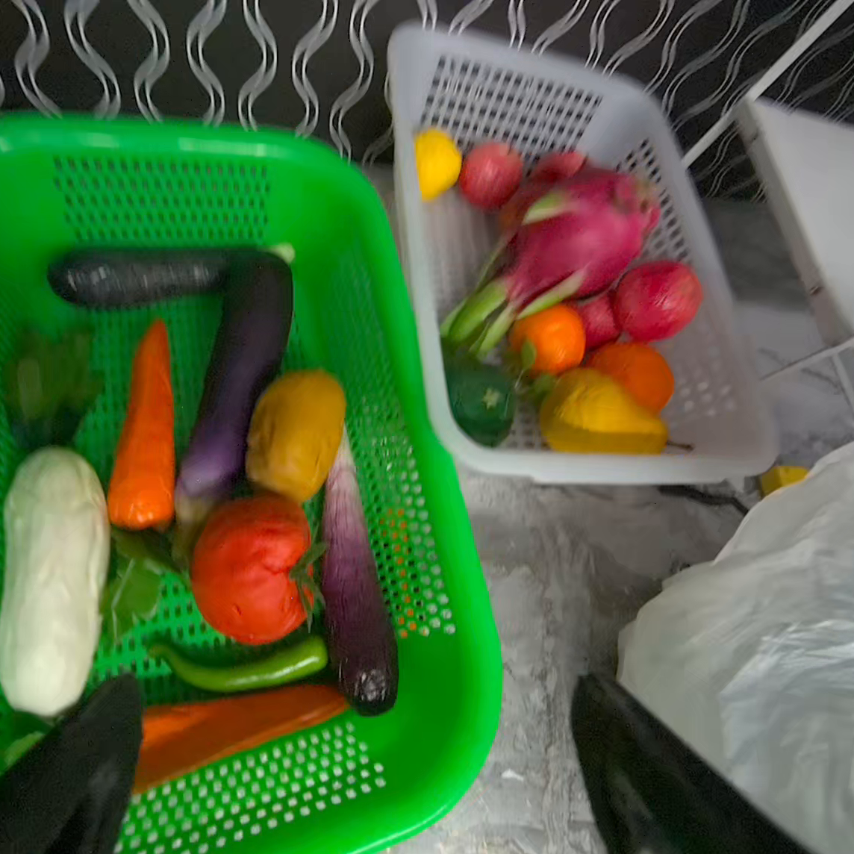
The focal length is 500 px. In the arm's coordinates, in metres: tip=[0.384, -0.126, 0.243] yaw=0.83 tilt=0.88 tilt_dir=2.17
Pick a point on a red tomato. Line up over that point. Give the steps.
Red tomato: pixel (251, 569)
Spot straight below the gripper: (254, 660)
Offset right in the image ≈ -0.009 m
Offset up in the image ≈ 0.043 m
Image right, in the arm's axes = (cos(yaw), sin(yaw)) = (cos(0.83), sin(0.83)) = (0.675, 0.738)
Image up, in the arm's axes = (-sin(yaw), cos(yaw)) = (-0.738, 0.675)
Move = offset right × image right + offset up × image up = -0.009 × (0.675, 0.738) + 0.043 × (-0.738, 0.675) = (-0.038, 0.022) m
Target = tip + move = (0.384, -0.126) + (-0.038, 0.022) = (0.346, -0.104) m
Length of the move = √((-0.038)² + 0.022²) = 0.044 m
Lined up to begin with (within 0.02 m)? 0.044 ≥ 0.02, so no
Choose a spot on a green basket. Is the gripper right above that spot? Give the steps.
Green basket: pixel (464, 659)
Spot straight below the gripper: (254, 660)
Offset right in the image ≈ 0.102 m
Offset up in the image ≈ 0.001 m
Image right, in the arm's axes = (cos(yaw), sin(yaw)) = (cos(0.83), sin(0.83)) = (0.675, 0.738)
Image up, in the arm's axes = (-sin(yaw), cos(yaw)) = (-0.738, 0.675)
Move = offset right × image right + offset up × image up = 0.102 × (0.675, 0.738) + 0.001 × (-0.738, 0.675) = (0.068, 0.076) m
Target = tip + move = (0.384, -0.126) + (0.068, 0.076) = (0.452, -0.050) m
Length of the move = √(0.068² + 0.076²) = 0.102 m
Lined up (within 0.02 m)? 0.102 ≥ 0.02, so no
